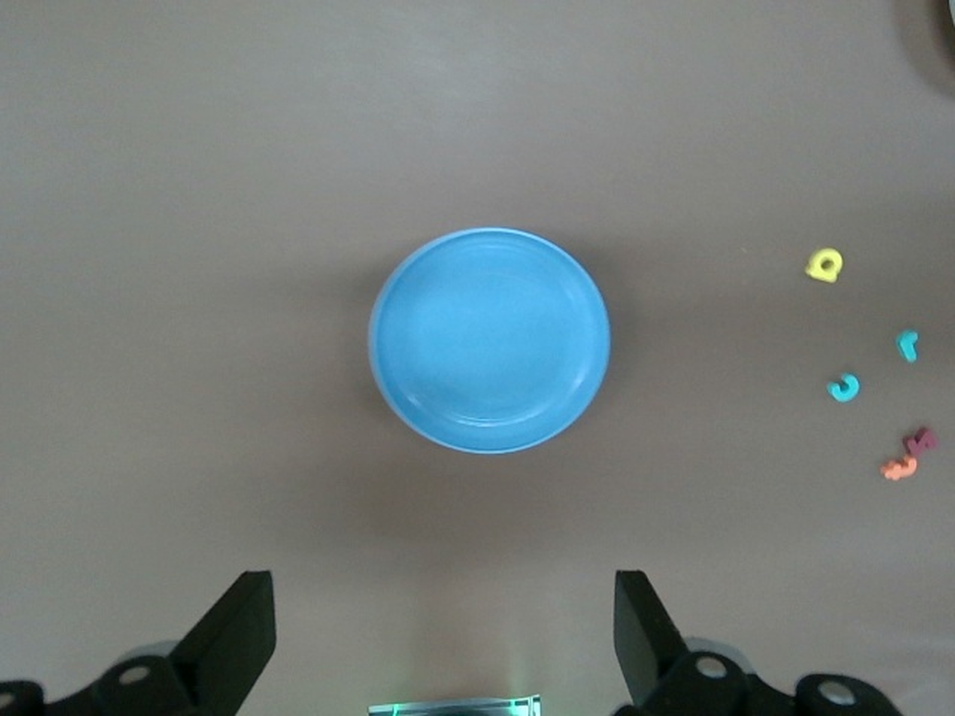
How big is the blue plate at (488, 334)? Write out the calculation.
Physical size ≈ 20.0 cm
Edge pixels: (369, 340), (609, 340)
Apparent size = 609 − 369 = 240 px
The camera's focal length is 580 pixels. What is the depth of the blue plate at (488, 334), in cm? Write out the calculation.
Distance from the camera = focal length × physical size / apparent size = 580 × 20.0 / 240 = 48.3 cm
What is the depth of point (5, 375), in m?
0.50
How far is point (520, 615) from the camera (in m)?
0.61
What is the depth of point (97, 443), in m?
0.53
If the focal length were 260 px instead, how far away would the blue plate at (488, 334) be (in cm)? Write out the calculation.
Distance from the camera = focal length × physical size / apparent size = 260 × 20.0 / 240 = 21.7 cm
